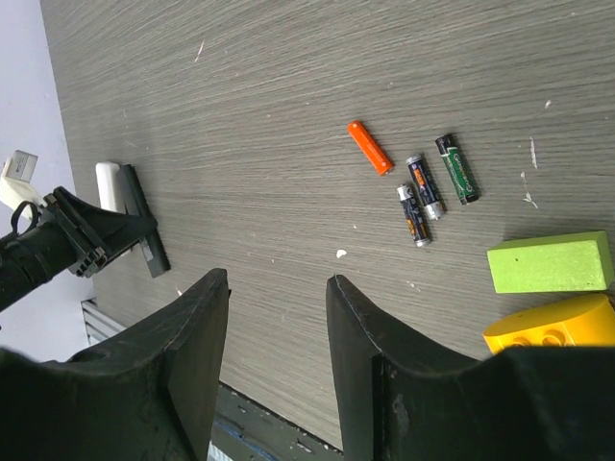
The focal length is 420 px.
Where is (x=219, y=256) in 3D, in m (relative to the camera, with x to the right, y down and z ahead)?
(-0.096, 0.029, 0.449)

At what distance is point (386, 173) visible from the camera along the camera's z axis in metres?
0.289

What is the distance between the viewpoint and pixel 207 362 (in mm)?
103

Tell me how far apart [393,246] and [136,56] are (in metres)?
0.384

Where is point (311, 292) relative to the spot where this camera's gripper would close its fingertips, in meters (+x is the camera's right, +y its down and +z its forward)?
(0.015, 0.037, 0.214)

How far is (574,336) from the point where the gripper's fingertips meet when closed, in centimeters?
14.7

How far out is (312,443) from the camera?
0.407m

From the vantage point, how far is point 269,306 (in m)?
0.408

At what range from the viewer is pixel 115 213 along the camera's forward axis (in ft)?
1.607

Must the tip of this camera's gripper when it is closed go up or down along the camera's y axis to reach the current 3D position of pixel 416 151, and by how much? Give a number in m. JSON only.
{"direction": "up", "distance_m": 0.068}

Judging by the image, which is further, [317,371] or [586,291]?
[317,371]

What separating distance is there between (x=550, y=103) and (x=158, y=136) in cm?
40.5

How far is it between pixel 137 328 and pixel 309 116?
264 mm

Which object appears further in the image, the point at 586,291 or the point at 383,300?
the point at 383,300

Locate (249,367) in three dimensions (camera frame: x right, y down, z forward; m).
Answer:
(-0.065, 0.151, 0.456)

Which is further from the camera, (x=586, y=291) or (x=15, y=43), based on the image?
(x=15, y=43)

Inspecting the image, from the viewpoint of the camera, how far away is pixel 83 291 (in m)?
0.825

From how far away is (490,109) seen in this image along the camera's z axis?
23.7cm

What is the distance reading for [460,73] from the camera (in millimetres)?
244

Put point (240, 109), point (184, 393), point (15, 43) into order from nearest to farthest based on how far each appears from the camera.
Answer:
point (184, 393)
point (240, 109)
point (15, 43)

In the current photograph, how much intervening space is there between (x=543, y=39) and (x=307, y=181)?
18.2cm

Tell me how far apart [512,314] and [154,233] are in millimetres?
429

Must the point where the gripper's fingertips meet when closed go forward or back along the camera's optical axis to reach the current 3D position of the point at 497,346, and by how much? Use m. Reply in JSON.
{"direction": "forward", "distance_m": 0.076}

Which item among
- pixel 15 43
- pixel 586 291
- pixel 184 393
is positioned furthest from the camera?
pixel 15 43

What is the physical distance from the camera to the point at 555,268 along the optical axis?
210mm

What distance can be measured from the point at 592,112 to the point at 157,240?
47.0cm

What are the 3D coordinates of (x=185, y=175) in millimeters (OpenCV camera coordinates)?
(-137, -62, 461)
